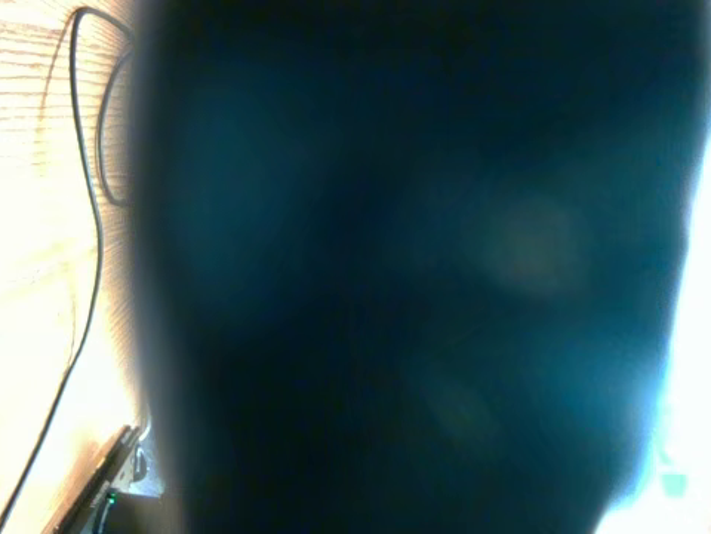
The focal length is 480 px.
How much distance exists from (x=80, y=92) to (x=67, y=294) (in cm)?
18.3

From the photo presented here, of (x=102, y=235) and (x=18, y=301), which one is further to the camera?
(x=102, y=235)

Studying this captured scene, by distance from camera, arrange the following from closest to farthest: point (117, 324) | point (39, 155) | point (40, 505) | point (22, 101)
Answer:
point (22, 101), point (39, 155), point (40, 505), point (117, 324)

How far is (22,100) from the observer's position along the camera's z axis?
0.32 metres

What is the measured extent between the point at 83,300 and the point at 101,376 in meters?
0.12

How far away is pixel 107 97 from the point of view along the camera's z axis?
0.45 m

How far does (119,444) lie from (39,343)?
30.6cm

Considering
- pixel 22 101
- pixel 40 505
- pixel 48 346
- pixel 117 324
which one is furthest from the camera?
pixel 117 324

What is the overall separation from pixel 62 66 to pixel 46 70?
2.6 centimetres

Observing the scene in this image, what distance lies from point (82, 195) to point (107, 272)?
116 mm

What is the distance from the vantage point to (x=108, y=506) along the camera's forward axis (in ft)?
1.75

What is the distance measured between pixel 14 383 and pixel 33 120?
8.06 inches

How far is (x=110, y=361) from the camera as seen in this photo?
0.57 m

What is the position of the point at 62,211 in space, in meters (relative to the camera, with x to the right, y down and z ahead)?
(-0.256, -0.049, 0.404)

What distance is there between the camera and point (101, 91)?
1.449 feet

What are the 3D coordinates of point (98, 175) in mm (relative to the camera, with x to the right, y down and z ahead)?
(-257, -91, 463)

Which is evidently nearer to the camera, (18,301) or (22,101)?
(22,101)

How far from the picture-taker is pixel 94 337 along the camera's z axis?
0.51 metres

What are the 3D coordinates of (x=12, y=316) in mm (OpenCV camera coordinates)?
(-263, 38, 350)

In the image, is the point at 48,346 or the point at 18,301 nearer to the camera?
the point at 18,301

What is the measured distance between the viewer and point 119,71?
18.60 inches

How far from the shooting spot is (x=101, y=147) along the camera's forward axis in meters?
0.46

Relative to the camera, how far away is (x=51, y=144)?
36.8 cm
